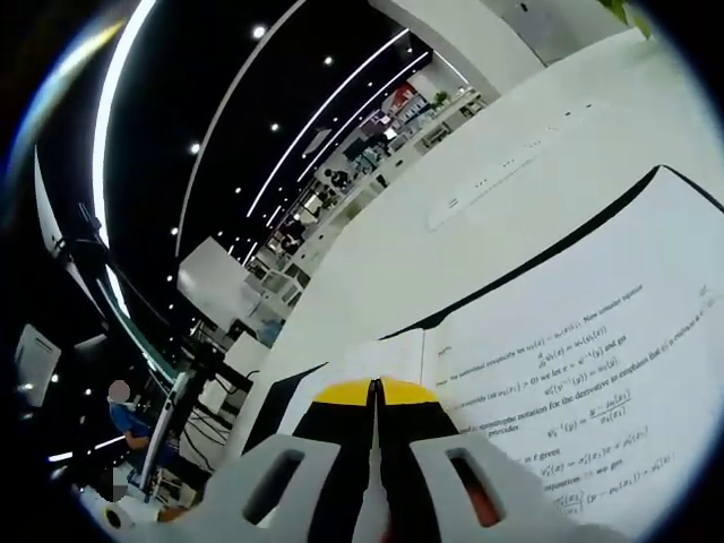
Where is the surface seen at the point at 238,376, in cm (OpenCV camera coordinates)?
(-31.4, 23.4, 46.7)

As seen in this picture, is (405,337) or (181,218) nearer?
(405,337)

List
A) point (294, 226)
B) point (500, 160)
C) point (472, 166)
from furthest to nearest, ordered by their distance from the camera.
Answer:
point (294, 226), point (472, 166), point (500, 160)

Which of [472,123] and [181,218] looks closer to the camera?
[472,123]

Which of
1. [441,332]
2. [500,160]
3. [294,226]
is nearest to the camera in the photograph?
[441,332]

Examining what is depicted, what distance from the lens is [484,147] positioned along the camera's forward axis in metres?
0.32

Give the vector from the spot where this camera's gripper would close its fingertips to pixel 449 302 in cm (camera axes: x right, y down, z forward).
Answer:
(4.8, -4.5, 2.9)

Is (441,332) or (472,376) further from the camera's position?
(441,332)

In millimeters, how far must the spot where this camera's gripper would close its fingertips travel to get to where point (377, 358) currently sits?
36

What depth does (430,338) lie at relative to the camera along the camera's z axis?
131mm

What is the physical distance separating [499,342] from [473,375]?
0.060 feet

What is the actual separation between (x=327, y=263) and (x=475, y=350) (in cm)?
61.7

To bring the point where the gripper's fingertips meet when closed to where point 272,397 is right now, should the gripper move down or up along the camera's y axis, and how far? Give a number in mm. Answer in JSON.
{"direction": "down", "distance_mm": 110}

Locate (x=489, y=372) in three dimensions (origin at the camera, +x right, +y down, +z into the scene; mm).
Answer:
(49, 40, 86)

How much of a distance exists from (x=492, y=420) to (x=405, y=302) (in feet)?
0.45

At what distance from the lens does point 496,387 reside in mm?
78

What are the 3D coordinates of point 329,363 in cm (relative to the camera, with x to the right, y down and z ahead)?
(-4.2, 8.6, 22.5)

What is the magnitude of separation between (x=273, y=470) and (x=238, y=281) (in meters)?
4.58

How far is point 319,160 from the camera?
17.452ft

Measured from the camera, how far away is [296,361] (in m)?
0.31

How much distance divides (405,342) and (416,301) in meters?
0.05

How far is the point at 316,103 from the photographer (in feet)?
11.88

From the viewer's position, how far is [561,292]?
7.9 cm

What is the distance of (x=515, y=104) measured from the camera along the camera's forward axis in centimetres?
35.1

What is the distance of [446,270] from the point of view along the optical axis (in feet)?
0.60

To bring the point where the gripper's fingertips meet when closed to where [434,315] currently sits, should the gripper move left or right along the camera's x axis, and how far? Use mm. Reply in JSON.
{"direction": "right", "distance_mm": 39}

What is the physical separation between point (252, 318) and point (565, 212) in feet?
14.18
